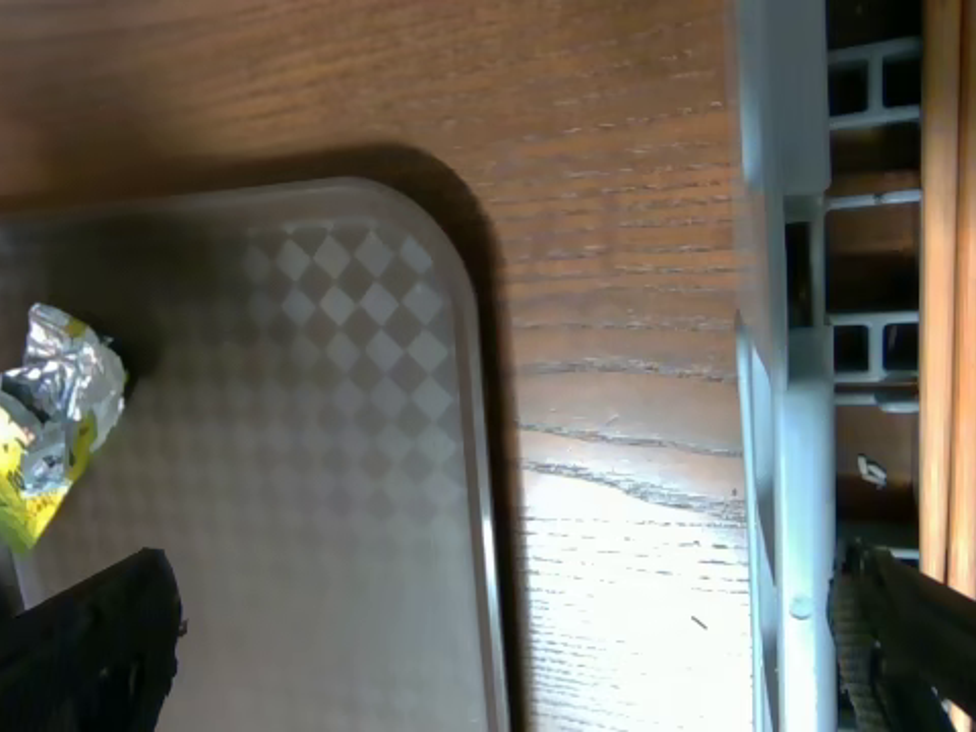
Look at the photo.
the wrapper at pixel x=55, y=405 sideways correction	186 mm left
fingers to the wrapper at pixel x=55, y=405 forward along the gripper's axis	173 mm
